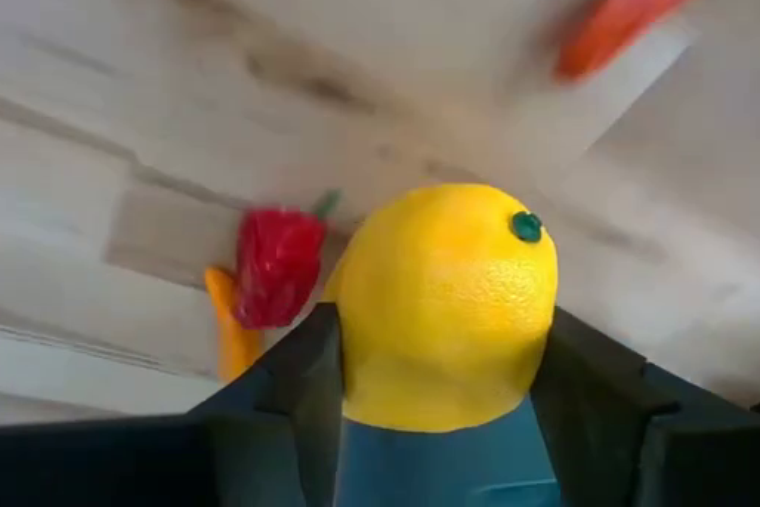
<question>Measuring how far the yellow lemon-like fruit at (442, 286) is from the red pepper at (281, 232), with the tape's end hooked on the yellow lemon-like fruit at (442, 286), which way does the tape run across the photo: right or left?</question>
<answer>left</answer>
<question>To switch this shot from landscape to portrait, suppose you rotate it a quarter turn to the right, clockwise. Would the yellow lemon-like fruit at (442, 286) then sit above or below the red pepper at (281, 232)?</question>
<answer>below</answer>
